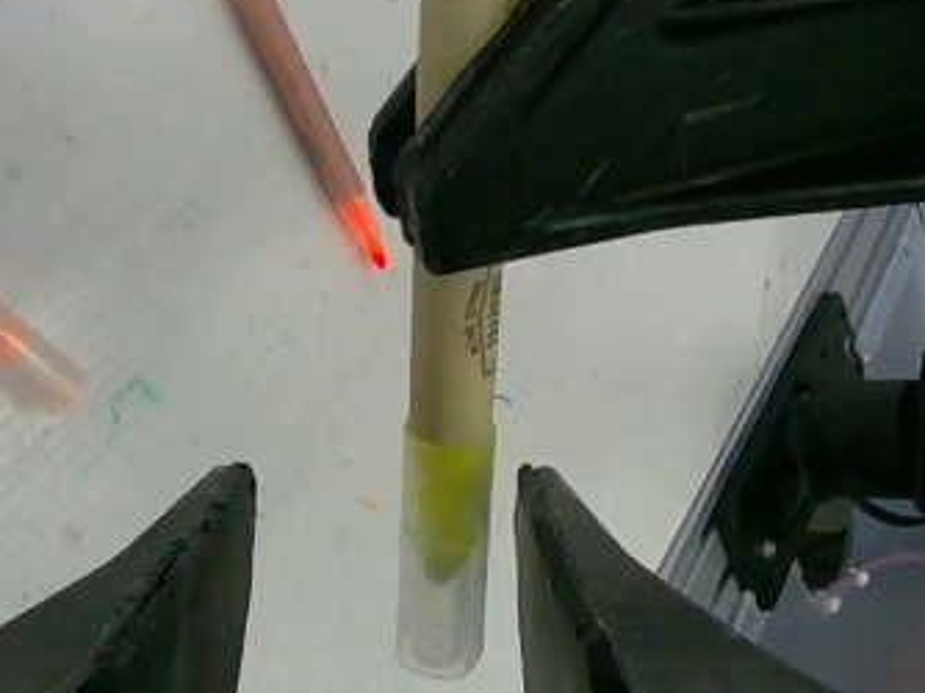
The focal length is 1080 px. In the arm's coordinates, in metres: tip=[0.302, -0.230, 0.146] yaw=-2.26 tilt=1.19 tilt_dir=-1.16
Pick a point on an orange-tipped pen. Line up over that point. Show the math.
Orange-tipped pen: pixel (256, 6)
Spot straight below the gripper: (400, 478)
Offset right in the image ≈ 0.077 m, ignoring height (the point only appears left of the landing spot because of the viewpoint)
Offset up in the image ≈ 0.128 m
Image right, in the arm's axes = (cos(yaw), sin(yaw)) = (cos(-2.26), sin(-2.26)) = (-0.636, -0.772)
Image up, in the arm's axes = (-sin(yaw), cos(yaw)) = (0.772, -0.636)
Move = offset right × image right + offset up × image up = 0.077 × (-0.636, -0.772) + 0.128 × (0.772, -0.636) = (0.050, -0.141) m
New position = tip + move = (0.302, -0.230) + (0.050, -0.141) = (0.352, -0.371) m
Length of the move = √(0.050² + (-0.141)²) = 0.150 m
Lined up already (within 0.02 m)? 0.150 ≥ 0.02, so no
